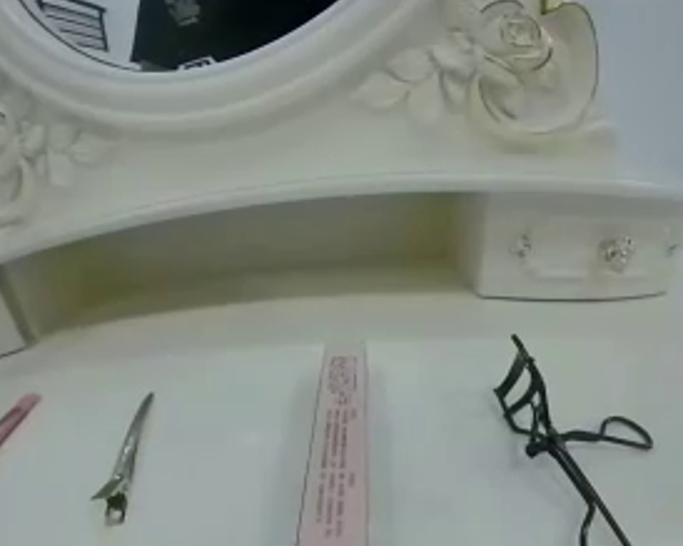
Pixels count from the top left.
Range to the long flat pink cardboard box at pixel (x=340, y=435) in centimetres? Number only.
12.6

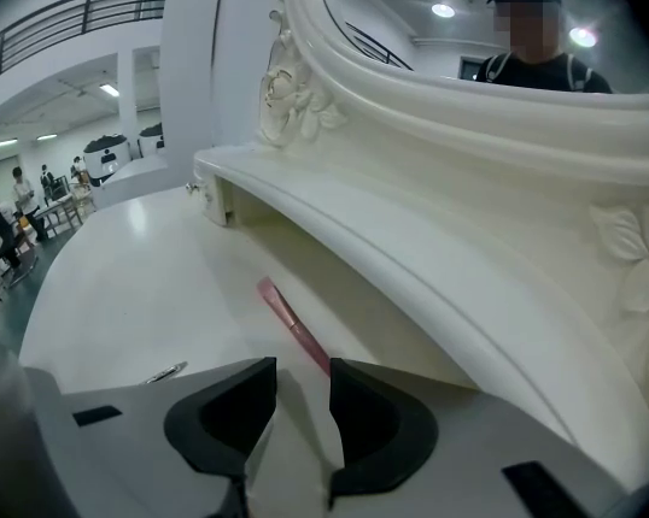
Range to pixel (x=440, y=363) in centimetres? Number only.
12.2

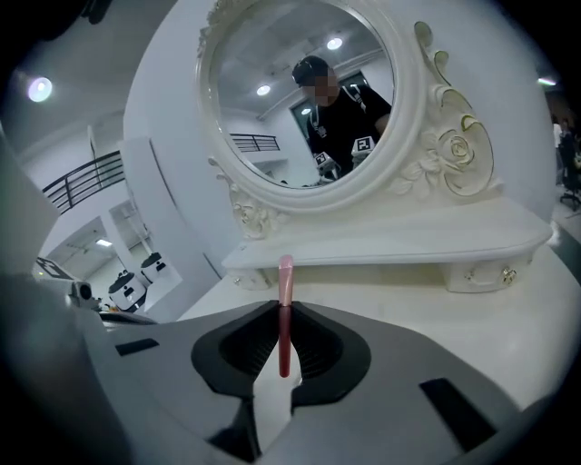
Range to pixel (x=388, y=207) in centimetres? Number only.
22.4

